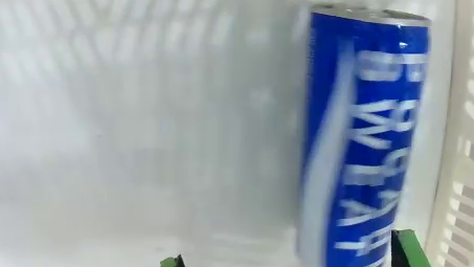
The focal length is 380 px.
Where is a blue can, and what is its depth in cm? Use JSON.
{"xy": [368, 56], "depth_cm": 14.9}
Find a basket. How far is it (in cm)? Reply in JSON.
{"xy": [125, 22], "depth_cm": 16.8}
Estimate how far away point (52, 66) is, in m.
0.171
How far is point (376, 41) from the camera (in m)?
0.146
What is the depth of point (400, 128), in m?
0.164
